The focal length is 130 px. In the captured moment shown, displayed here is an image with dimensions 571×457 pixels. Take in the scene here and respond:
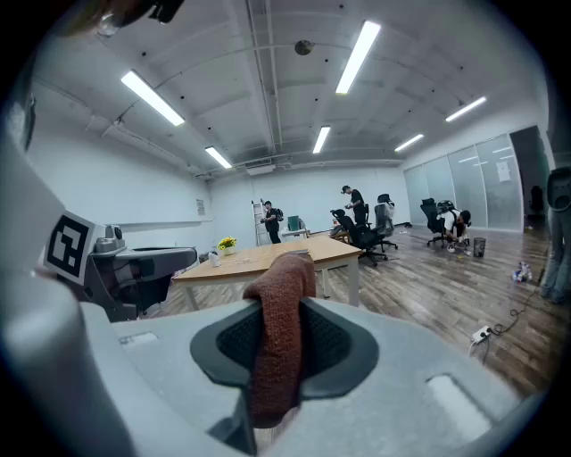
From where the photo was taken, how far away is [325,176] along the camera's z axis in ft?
15.362

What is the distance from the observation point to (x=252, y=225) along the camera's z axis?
4.767 meters

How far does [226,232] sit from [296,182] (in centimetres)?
319.5

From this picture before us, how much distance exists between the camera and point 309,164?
14.129ft

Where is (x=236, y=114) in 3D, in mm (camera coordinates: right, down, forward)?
(-1103, -2537, 2311)

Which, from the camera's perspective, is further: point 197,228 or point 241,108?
point 197,228

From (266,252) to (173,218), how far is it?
336.9cm

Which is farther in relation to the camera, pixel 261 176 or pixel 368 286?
pixel 261 176

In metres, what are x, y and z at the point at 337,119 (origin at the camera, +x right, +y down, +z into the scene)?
(1.457, -3.218, 3.104)

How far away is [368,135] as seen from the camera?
3.931m

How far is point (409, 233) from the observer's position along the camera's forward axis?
3.354 metres

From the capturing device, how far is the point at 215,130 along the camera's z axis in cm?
259.7

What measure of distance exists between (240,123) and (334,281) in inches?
151.07

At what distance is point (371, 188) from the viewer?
183.72 inches

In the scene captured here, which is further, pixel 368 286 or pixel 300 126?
pixel 300 126

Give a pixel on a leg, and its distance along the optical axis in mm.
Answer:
(351,276), 747 mm

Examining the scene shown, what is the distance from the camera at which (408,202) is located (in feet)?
15.132

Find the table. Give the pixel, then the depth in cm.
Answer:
[268,259], 89.7 cm

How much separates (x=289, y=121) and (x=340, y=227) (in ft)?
10.119
